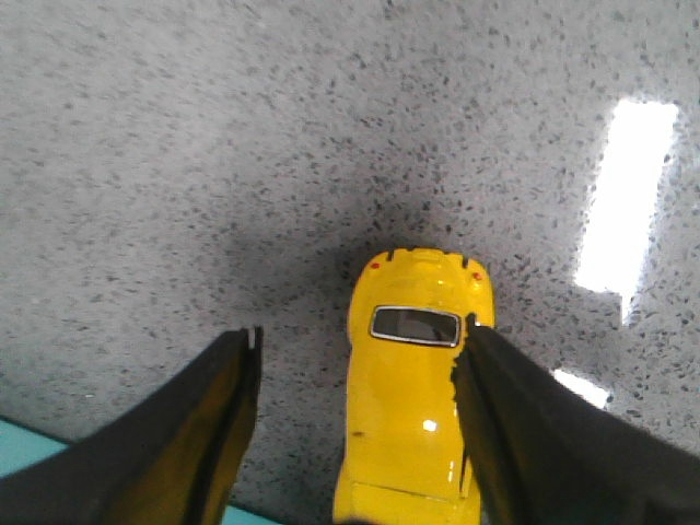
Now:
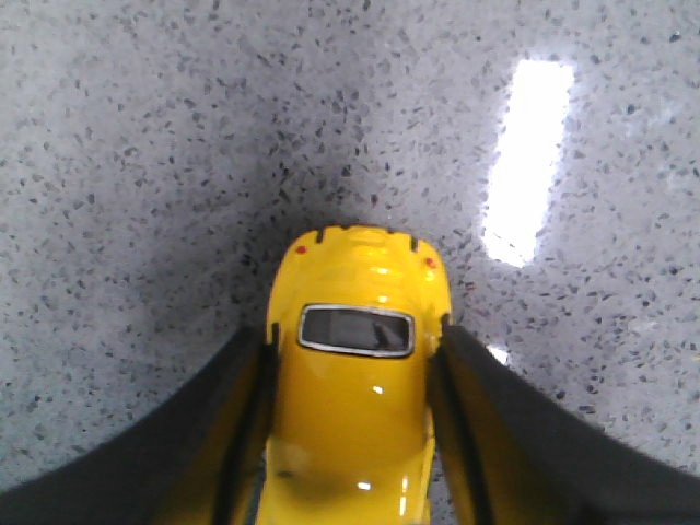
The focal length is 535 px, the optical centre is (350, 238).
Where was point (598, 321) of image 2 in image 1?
[642, 335]
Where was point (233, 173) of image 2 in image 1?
[338, 207]
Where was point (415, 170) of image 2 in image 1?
[482, 206]
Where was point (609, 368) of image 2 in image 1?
[653, 377]
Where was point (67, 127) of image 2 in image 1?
[220, 173]
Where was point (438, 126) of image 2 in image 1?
[501, 171]
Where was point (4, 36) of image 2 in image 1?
[180, 108]
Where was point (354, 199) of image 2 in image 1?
[432, 228]
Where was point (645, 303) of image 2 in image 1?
[684, 321]
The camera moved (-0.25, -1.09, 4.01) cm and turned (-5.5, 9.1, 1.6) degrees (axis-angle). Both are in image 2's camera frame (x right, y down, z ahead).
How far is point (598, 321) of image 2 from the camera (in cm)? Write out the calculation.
Match in image 1: (642, 335)
Lens distortion: small
Corrected for the turn = (642, 335) rotated by (5.5, -9.1, -1.6) degrees = (539, 271)
Shift in x = 539 − 598 = -59 px
Pixels from centre = 539 − 350 = 189 px
Depth = (focal length × move right − pixels from centre × move ahead) ÷ shift = (535 × (-0.25) − 189 × 4.01) ÷ (-59) = (-133.75 − 757.89) ÷ (-59) = -891.64 ÷ (-59) = 15.1 cm
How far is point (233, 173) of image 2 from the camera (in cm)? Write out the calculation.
Match in image 1: (338, 207)
Lens distortion: small
Corrected for the turn = (338, 207) rotated by (5.5, -9.1, -1.6) degrees = (250, 156)
Shift in x = 250 − 233 = 17 px
Pixels from centre = 250 − 350 = -100 px
Depth = (focal length × move right − pixels from centre × move ahead) ÷ shift = (535 × (-0.25) − (-100) × 4.01) ÷ 17 = (-133.75 − (-401)) ÷ 17 = 267.25 ÷ 17 = 15.7 cm
